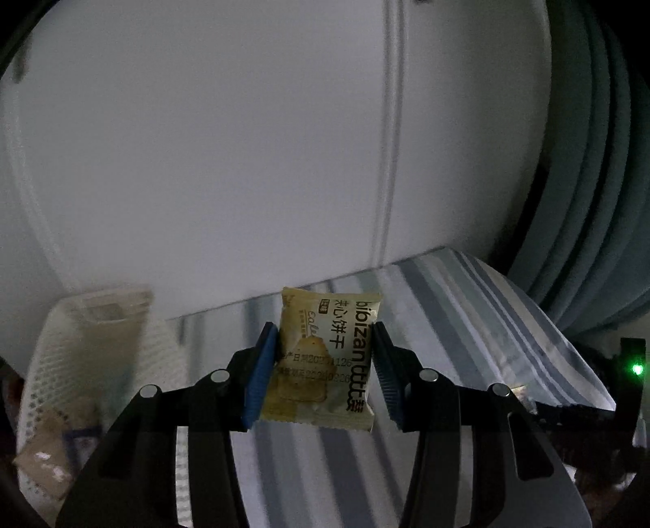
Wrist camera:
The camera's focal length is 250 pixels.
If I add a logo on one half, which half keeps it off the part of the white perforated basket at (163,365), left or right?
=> right
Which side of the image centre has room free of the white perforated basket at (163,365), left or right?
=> right
